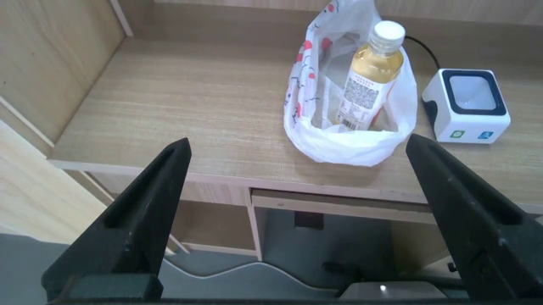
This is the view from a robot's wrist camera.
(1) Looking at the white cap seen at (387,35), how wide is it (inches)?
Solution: My estimate is 1.5 in.
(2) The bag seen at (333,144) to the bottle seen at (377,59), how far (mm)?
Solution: My estimate is 117 mm.
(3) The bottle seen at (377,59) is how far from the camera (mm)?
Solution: Somewhere near 344 mm.
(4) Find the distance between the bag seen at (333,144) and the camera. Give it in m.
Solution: About 0.362 m from the camera.
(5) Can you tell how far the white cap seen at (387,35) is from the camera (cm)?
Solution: The white cap seen at (387,35) sits about 32.3 cm away.
